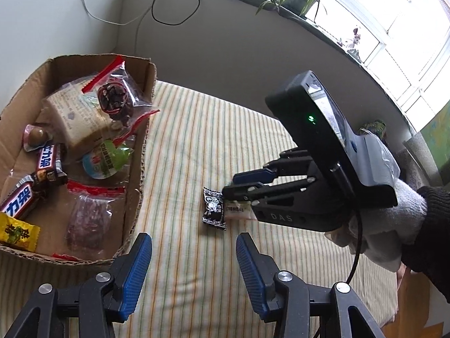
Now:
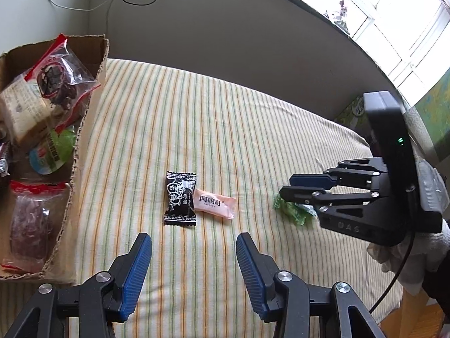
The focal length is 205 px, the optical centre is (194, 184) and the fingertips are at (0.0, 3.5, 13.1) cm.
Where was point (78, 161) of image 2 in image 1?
[143, 172]
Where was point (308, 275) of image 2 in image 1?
[313, 279]
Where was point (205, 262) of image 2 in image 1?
[231, 262]
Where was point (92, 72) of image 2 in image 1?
[146, 95]
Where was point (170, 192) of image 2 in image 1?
[205, 203]
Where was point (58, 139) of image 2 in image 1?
[115, 150]
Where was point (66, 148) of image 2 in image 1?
[120, 158]
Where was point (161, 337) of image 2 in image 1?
[192, 323]
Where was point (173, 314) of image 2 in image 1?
[204, 303]
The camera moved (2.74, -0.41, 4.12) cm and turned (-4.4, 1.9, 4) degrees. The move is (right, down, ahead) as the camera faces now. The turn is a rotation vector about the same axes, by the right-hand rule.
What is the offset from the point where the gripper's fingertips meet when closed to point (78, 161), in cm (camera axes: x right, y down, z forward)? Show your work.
Match in image 1: (143, 172)
Lens distortion: too large to triangulate
Depth by eye ≈ 11.7 cm
Right of the camera ≈ -7.5 cm
Down from the camera ≈ -1.5 cm
Offset = (right, down, depth) − fingertips = (-7.5, -1.5, 11.7) − (0.0, 3.5, 13.1) = (-7.5, -5.0, -1.4) cm
Would closing now pinch that exact spot? no
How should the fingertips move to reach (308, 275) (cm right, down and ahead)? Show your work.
Match in image 1: (313, 279)
Lens distortion: too large to triangulate
Depth by eye ≈ 18.7 cm
Right of the camera ≈ 12.7 cm
Down from the camera ≈ 10.1 cm
Offset = (right, down, depth) − fingertips = (12.7, 10.1, 18.7) − (0.0, 3.5, 13.1) = (12.7, 6.6, 5.6) cm
Would closing now pinch that exact spot? no
